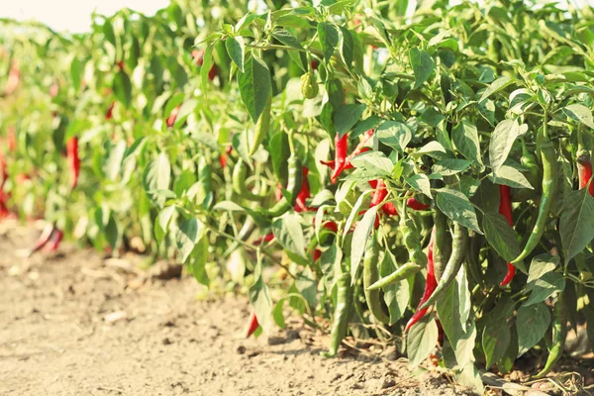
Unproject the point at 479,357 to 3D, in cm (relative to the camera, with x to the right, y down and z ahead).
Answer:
(59, 52, 241)

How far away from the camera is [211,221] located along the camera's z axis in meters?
3.03

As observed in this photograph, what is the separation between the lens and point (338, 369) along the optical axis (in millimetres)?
2525

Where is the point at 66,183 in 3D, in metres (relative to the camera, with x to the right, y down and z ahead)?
(-1.45, -0.09, 4.69)

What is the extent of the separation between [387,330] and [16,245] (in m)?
3.17

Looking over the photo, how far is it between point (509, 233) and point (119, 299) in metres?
2.32

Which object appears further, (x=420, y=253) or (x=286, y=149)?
(x=286, y=149)

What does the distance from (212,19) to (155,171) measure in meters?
0.92

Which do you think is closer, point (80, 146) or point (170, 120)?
point (170, 120)

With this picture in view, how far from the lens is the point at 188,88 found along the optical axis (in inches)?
127

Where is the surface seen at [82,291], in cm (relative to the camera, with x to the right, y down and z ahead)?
(-111, 48, 387)

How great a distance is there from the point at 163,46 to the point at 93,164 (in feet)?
2.40

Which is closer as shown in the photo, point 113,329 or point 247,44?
point 247,44

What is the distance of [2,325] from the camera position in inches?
130

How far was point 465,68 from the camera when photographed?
234cm

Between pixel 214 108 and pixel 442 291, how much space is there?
1.34m

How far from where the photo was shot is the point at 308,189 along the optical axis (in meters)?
2.66

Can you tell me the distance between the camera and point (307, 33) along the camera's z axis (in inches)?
126

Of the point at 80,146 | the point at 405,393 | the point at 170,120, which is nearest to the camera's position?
the point at 405,393

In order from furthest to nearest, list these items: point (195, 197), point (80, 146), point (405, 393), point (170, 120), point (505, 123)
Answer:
point (80, 146) → point (170, 120) → point (195, 197) → point (405, 393) → point (505, 123)

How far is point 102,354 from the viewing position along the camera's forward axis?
2850 millimetres

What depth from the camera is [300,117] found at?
272 cm

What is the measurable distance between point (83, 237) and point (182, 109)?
7.09ft
